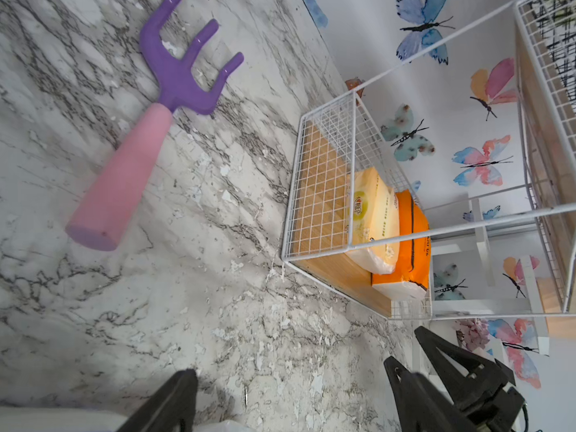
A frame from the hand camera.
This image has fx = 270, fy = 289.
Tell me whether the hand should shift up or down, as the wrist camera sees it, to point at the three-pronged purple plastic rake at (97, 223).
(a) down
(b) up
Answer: b
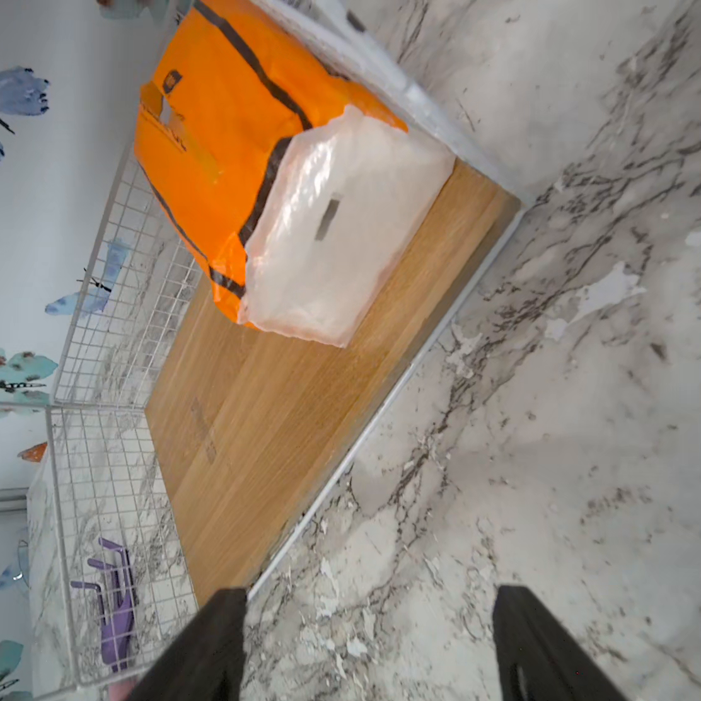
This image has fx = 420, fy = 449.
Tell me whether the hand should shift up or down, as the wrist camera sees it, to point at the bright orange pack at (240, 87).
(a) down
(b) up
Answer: b
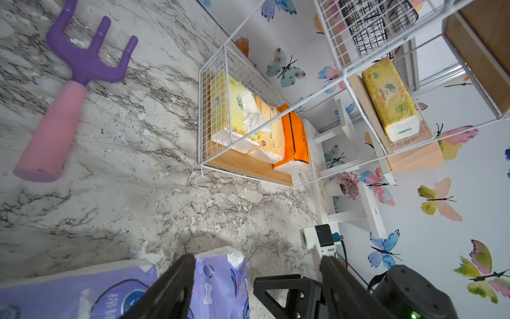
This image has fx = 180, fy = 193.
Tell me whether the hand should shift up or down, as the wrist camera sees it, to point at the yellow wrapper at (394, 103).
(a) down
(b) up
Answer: b
